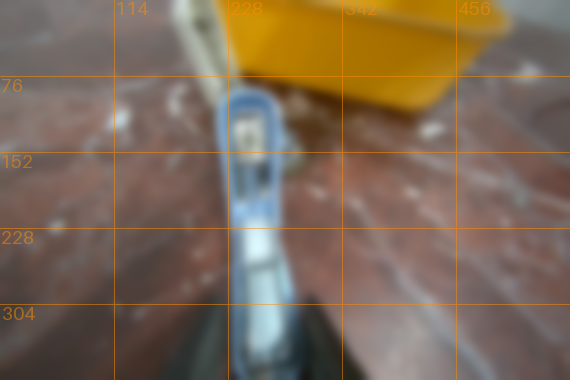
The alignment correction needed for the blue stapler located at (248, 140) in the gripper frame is 0.5 cm left and 5.6 cm up.
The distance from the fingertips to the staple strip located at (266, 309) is 0.7 cm.
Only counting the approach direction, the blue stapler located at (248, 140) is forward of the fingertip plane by 3.6 cm.
